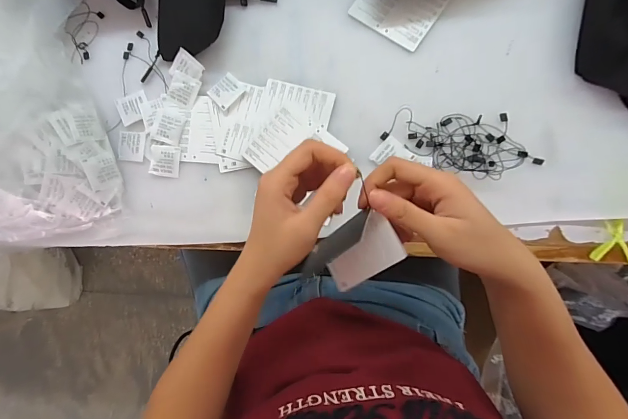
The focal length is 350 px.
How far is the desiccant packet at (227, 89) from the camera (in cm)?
45.6
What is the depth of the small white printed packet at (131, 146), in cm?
46.6
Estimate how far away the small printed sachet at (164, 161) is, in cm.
46.0
